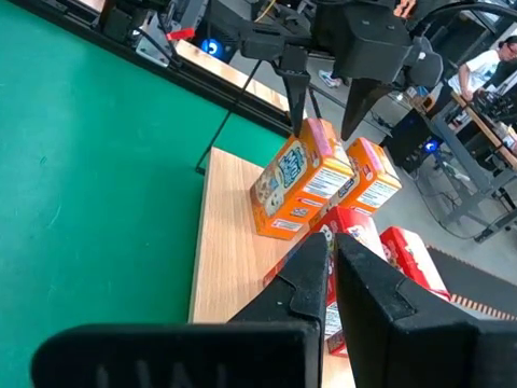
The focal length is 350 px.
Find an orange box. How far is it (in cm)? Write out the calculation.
Position in the image: (307, 172)
Opposite edges: (255, 223), (337, 138)
Apparent size = √((337 − 255)² + (223 − 138)²) = 118 px
True size ≈ 13.2 cm
Depth = focal length × true size ÷ apparent size = 350 × 13.2 ÷ 118 = 39.2 cm
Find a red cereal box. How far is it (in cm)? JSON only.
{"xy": [407, 257], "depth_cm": 30.3}
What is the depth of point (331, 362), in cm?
33.1
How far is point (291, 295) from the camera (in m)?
0.066
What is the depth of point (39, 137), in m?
0.359
